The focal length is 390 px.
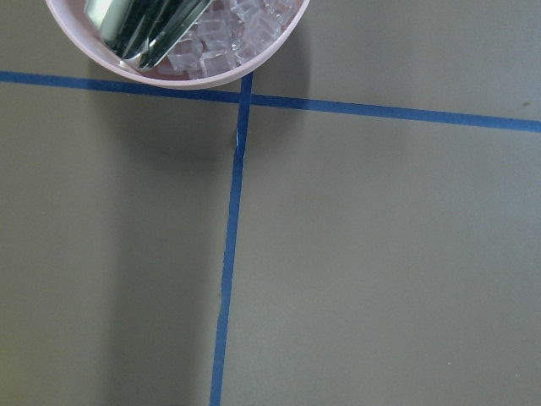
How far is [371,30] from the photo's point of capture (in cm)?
36.7

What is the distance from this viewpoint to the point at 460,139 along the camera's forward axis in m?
0.369

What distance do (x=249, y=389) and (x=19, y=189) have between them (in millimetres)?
291

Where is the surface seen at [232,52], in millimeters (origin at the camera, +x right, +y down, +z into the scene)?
(-32, -123, 320)

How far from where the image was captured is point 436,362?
372mm

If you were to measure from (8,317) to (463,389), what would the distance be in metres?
0.441

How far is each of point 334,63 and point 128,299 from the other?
297 millimetres

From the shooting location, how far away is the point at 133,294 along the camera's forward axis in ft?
1.219

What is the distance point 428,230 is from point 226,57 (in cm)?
24.1

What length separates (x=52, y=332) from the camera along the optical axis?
1.222 feet

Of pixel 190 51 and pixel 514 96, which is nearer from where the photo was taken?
pixel 190 51

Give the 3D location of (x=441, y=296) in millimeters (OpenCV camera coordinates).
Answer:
(163, 90, 371)

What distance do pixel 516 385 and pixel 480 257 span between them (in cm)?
12.8

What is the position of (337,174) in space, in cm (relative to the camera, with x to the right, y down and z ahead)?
(6.3, -2.5, 36.9)

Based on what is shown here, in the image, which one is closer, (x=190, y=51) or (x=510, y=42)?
(x=190, y=51)

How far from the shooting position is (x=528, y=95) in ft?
1.208

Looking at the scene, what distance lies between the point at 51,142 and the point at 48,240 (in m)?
0.093

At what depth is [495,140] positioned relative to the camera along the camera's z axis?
369 millimetres

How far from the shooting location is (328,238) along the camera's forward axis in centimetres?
37.0

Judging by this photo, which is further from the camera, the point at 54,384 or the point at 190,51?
the point at 54,384

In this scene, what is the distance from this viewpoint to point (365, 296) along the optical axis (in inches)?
14.58
